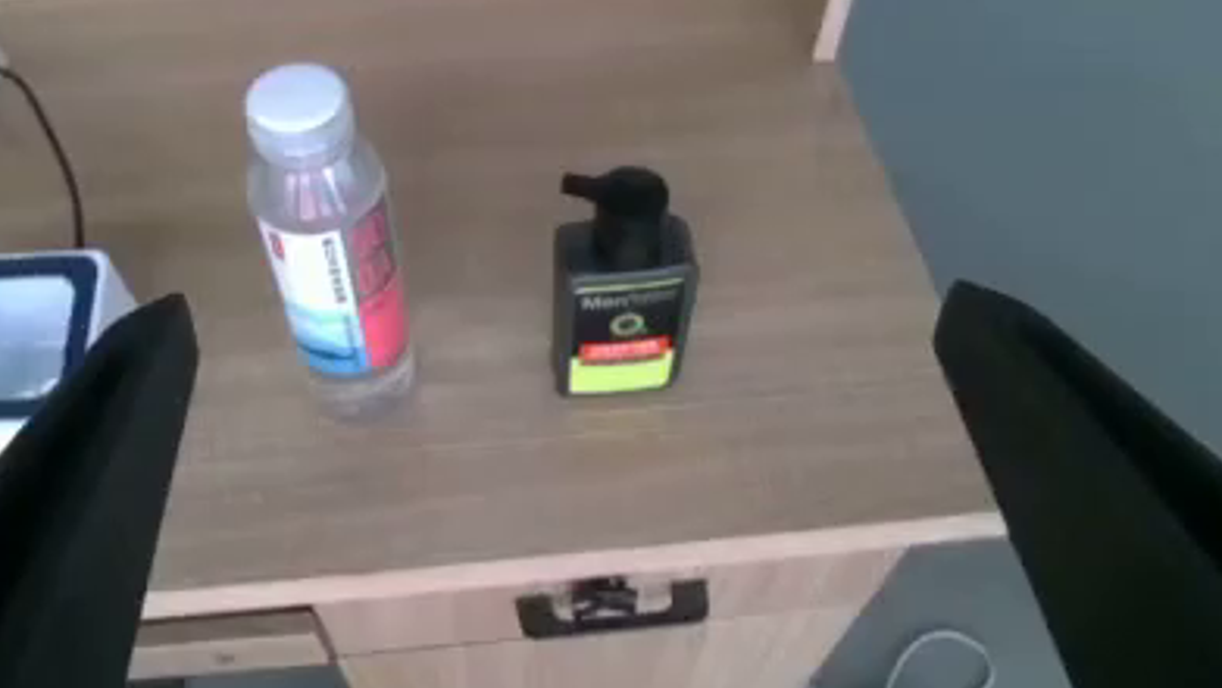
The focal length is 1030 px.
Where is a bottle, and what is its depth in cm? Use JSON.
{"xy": [320, 207], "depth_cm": 40.8}
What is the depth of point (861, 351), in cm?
55.2
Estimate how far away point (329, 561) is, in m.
0.490
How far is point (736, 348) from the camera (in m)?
0.555
